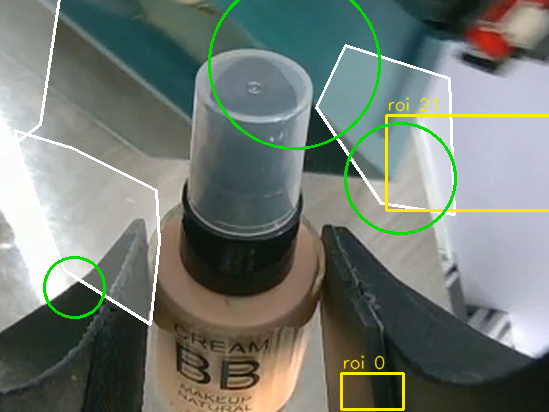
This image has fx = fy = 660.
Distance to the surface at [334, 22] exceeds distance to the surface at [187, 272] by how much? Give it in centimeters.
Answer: 8.4 cm.
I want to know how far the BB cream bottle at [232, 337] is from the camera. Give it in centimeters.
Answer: 12.2 cm, roughly.
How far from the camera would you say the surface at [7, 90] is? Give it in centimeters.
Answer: 29.2 cm.
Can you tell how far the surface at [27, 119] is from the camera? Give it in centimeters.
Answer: Roughly 30.1 cm from the viewpoint.
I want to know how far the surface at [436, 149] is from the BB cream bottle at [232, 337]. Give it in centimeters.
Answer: It's about 48.3 cm.
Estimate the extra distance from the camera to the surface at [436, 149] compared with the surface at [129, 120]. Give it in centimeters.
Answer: The surface at [436, 149] sits 24.1 cm further back.
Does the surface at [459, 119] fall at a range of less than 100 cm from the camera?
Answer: yes
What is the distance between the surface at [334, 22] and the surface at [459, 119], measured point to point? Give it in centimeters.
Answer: The distance is about 40.6 cm.
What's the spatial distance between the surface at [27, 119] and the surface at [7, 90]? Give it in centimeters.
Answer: It's about 1.6 cm.
